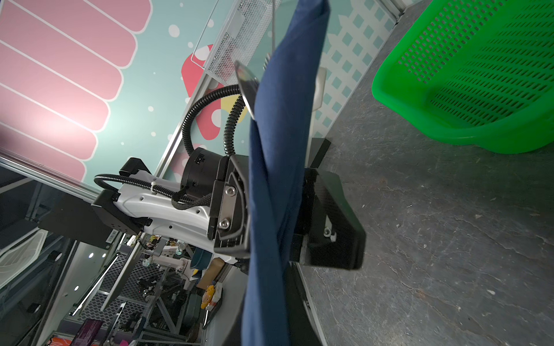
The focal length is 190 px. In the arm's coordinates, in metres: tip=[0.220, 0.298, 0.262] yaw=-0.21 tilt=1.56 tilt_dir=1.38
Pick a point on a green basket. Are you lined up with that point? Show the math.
Green basket: at (464, 77)
Going straight down, the gripper lands: below the picture
Error right in the picture ≈ 0.233 m
Error up in the picture ≈ 0.279 m
Picture right, in the arm's axes = (cos(yaw), sin(yaw)) = (cos(-0.21), sin(-0.21)) = (0.978, -0.208)
Picture up, in the arm's axes = (-sin(yaw), cos(yaw)) = (0.208, 0.978)
Move = error right × picture right + error up × picture up = 0.233 × (0.978, -0.208) + 0.279 × (0.208, 0.978) = (0.286, 0.224) m
New position = tip + move = (0.220, 0.298) + (0.286, 0.224) = (0.506, 0.522) m
Distance to move = √(0.286² + 0.224²) = 0.363 m
Lined up (within 0.02 m)? 0.363 ≥ 0.02, so no
